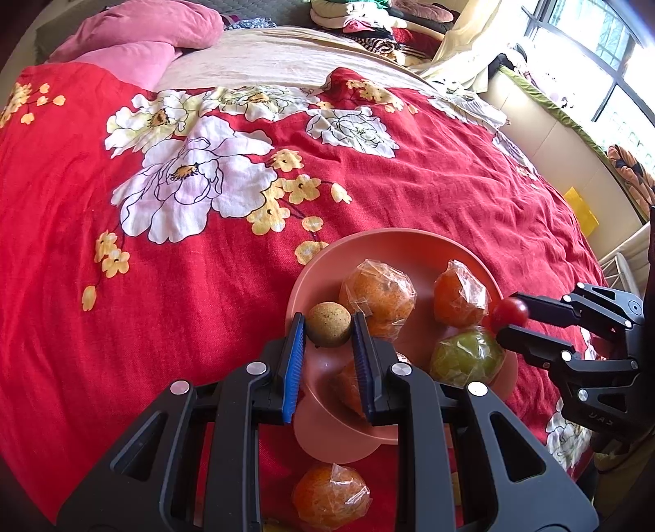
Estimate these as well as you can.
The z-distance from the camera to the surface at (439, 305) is 145mm.
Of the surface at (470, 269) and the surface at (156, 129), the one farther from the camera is the surface at (156, 129).
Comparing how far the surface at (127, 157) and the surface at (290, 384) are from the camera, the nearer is the surface at (290, 384).
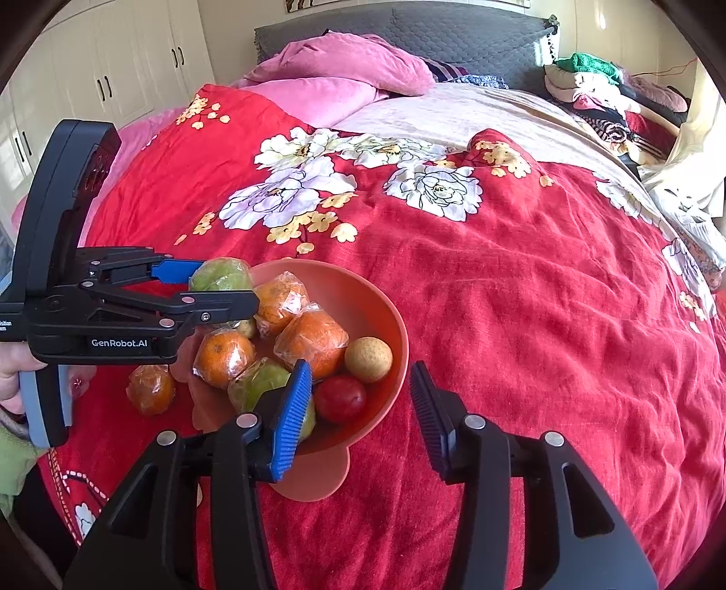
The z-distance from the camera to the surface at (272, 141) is 399mm.
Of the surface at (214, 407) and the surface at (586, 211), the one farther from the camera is the surface at (586, 211).
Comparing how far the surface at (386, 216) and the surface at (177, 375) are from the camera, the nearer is the surface at (177, 375).
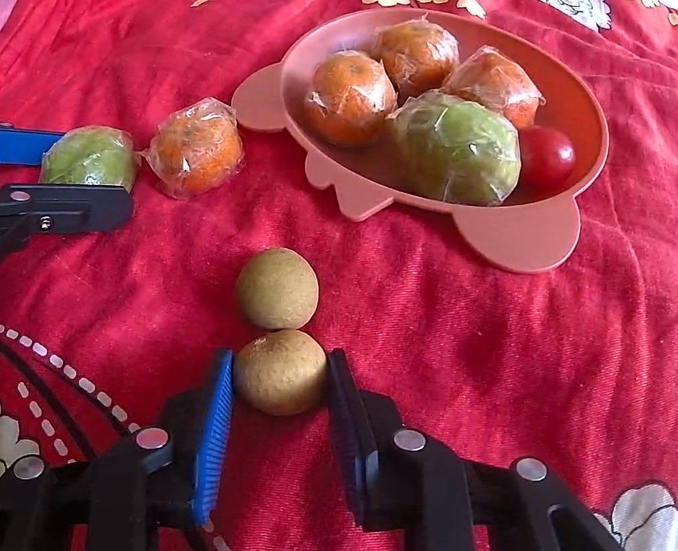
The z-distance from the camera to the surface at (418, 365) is 120mm.
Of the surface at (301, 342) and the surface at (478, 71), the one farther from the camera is the surface at (478, 71).
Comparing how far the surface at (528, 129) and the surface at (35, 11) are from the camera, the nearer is the surface at (528, 129).
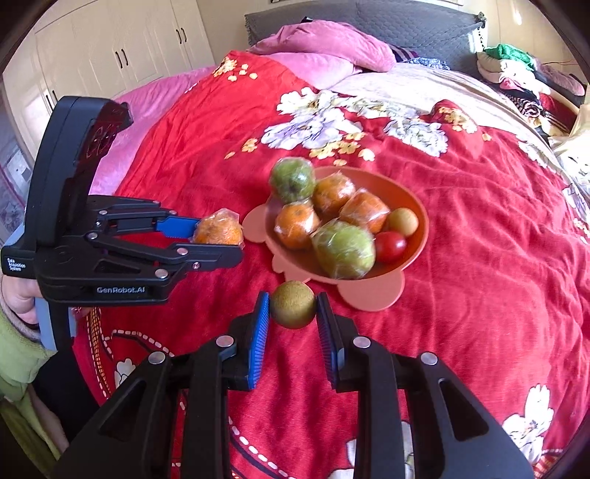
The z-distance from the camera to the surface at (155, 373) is 56mm.
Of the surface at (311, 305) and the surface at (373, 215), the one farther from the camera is the surface at (373, 215).
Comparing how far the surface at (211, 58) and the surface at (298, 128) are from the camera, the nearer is the surface at (298, 128).
